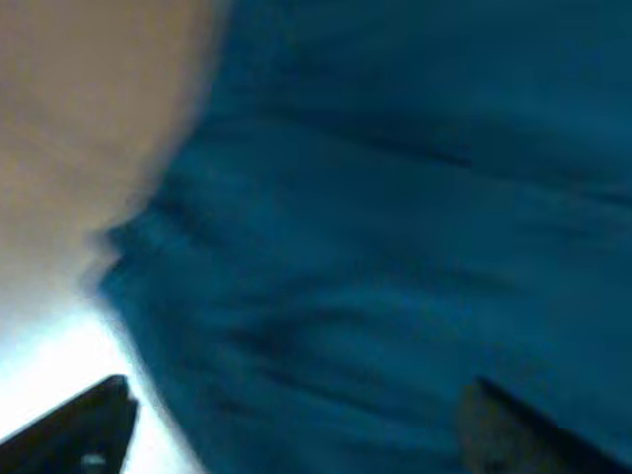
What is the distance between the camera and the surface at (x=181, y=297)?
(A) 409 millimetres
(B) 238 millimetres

(B) 238 millimetres

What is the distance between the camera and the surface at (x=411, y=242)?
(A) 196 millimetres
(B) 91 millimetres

(A) 196 millimetres

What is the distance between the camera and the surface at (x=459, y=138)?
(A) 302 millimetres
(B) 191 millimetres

(B) 191 millimetres

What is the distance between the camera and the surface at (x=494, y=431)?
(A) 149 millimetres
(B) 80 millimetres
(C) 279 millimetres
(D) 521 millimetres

(B) 80 millimetres

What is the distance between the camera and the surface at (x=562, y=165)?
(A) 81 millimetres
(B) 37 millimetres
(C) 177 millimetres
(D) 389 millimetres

(C) 177 millimetres

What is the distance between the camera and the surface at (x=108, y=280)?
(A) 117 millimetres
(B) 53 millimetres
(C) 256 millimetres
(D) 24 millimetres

(C) 256 millimetres

